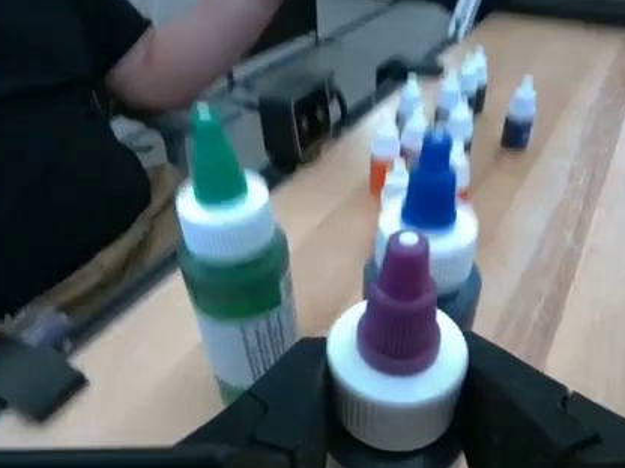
(1) If the image is covered over from the bottom upward, is the purple-tipped bottle located at column 395, row 354 hidden before the blue-tipped bottle located at column 430, row 219?
Solution: yes
(2) With view-space z negative in front of the camera, would the purple-tipped bottle located at column 395, row 354 or the green-tipped bottle located at column 230, row 251 have a z of smaller magnitude? Answer the green-tipped bottle located at column 230, row 251 or the purple-tipped bottle located at column 395, row 354.
Solution: the purple-tipped bottle
(3) If the robot must leave behind whichever item appears nearer the top of the photo, which of the purple-tipped bottle located at column 395, row 354 or the green-tipped bottle located at column 230, row 251 does it take?
Solution: the purple-tipped bottle
(4) Supposing the image were spun a quarter turn four times, would the green-tipped bottle located at column 230, row 251 lie to the left or right of the blue-tipped bottle located at column 430, row 219?
Solution: left
(5) Turned a quarter turn counterclockwise, would the purple-tipped bottle located at column 395, row 354 sit above the green-tipped bottle located at column 230, row 251 in the picture?
Solution: yes
